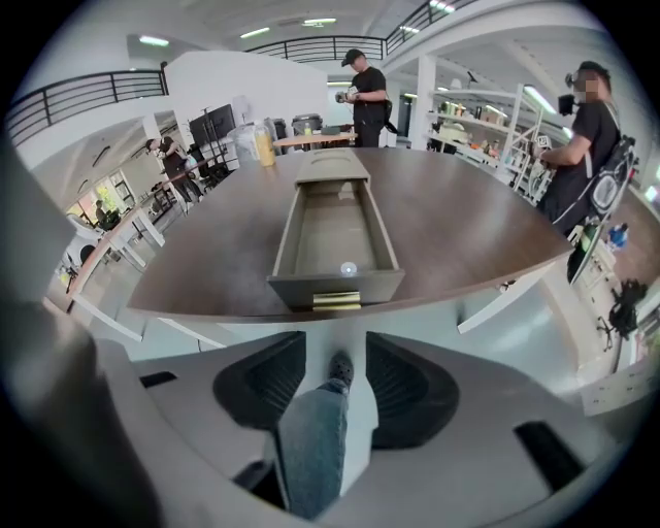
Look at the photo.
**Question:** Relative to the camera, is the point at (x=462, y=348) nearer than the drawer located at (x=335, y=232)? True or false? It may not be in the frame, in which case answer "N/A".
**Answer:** False

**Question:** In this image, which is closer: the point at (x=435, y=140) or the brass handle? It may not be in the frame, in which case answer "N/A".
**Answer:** The brass handle

